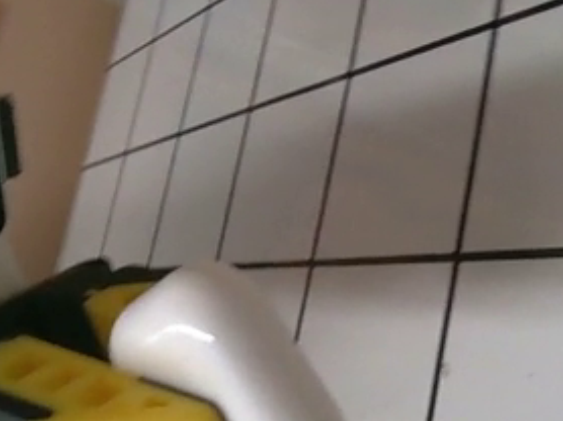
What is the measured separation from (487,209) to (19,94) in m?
0.62

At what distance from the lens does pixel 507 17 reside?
0.33m

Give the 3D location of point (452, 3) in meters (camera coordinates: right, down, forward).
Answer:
(0.077, -0.093, 0.360)

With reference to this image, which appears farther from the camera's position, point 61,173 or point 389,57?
point 61,173

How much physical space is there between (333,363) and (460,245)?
0.279 ft

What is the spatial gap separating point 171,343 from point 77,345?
6.5 cm

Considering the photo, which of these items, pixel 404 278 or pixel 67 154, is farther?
pixel 67 154

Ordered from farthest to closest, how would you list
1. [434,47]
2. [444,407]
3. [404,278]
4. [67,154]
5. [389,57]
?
[67,154], [389,57], [434,47], [404,278], [444,407]

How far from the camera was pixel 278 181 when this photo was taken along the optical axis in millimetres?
445

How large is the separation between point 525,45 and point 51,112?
606 mm

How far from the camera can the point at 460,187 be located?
0.32 m

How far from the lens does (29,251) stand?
30.63 inches

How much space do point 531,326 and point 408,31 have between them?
171 mm

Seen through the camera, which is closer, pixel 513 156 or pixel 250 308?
pixel 250 308

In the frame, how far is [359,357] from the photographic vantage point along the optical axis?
341mm

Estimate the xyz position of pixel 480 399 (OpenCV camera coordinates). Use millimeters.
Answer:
(71, 67, 277)

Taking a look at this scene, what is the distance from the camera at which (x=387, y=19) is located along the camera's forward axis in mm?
400

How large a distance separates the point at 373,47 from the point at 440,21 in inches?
1.90

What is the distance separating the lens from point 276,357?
16.8 centimetres

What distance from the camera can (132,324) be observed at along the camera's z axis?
17.9cm

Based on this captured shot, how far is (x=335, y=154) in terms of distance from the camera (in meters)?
0.41

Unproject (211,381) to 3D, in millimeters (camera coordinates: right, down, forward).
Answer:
(-14, 36, 166)

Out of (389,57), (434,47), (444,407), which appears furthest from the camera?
(389,57)
